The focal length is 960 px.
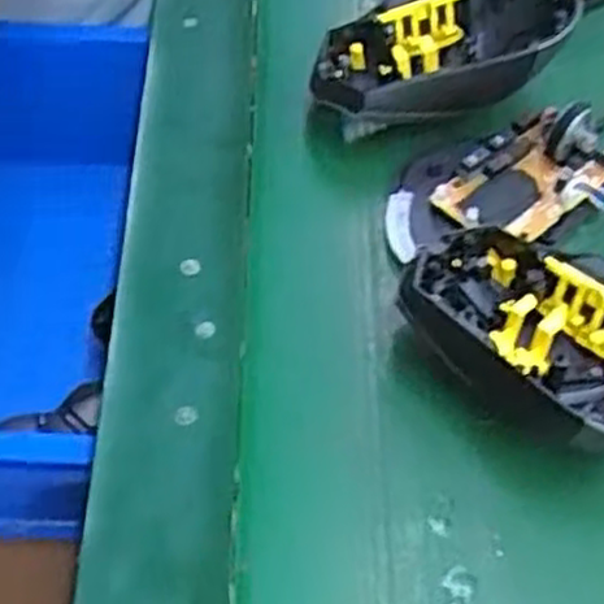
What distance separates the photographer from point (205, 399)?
1.154ft

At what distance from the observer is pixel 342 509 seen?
1.095 ft

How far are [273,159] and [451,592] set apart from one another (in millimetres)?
211

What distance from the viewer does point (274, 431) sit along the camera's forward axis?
351mm

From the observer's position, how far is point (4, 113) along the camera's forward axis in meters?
0.84

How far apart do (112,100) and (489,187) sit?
1.664ft

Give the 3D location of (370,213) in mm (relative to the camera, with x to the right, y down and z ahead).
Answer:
(29, -37, 409)

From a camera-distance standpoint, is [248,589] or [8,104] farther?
[8,104]

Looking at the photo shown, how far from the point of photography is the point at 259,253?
39.9 centimetres

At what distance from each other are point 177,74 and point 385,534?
0.24m

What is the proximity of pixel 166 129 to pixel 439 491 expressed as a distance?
203 mm

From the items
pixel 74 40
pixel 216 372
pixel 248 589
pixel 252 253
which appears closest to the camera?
pixel 248 589

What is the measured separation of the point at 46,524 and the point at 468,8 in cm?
44.4

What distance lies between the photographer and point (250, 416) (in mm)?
353

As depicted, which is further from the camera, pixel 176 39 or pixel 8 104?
pixel 8 104

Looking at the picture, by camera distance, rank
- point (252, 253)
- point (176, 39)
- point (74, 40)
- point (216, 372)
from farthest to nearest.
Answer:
point (74, 40) → point (176, 39) → point (252, 253) → point (216, 372)

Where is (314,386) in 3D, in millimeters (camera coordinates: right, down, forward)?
(5, 32, 361)

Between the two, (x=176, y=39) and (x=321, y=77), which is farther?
(x=176, y=39)

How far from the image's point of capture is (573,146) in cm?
40.5

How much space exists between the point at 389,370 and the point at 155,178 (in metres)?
0.13

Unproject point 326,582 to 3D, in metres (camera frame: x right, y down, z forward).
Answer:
(0.008, 0.094, 0.317)

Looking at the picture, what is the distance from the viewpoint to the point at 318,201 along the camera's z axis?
421 millimetres

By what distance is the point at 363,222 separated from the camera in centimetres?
40.6
